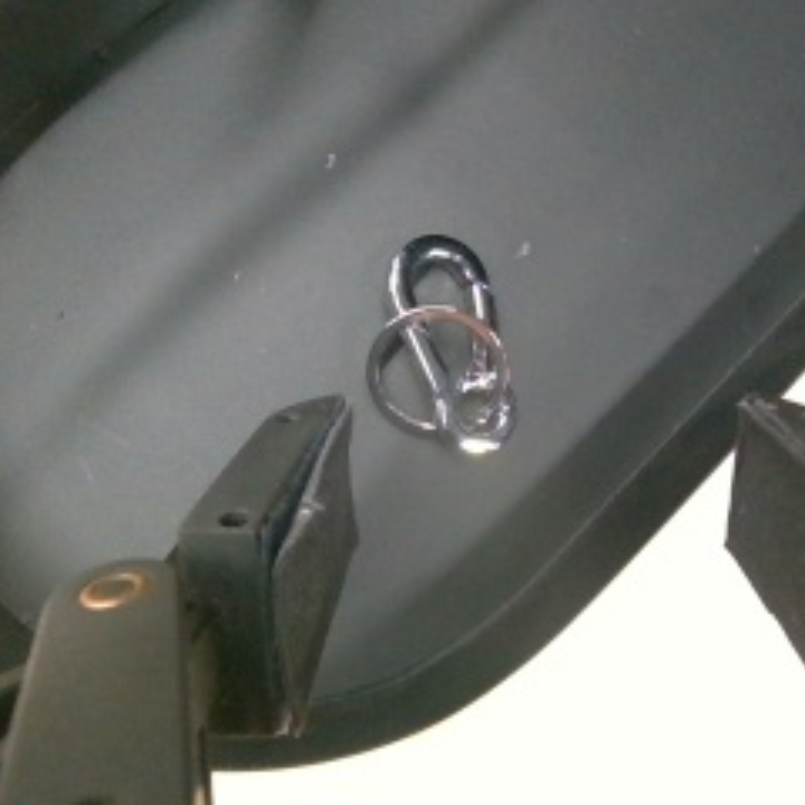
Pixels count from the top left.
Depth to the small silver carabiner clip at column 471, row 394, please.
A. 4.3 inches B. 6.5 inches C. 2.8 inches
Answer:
B
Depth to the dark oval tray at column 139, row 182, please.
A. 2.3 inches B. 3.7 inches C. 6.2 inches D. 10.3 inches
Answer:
C
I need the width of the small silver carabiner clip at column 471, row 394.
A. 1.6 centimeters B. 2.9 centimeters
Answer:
B
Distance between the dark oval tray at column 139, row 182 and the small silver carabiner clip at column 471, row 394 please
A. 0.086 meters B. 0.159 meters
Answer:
A
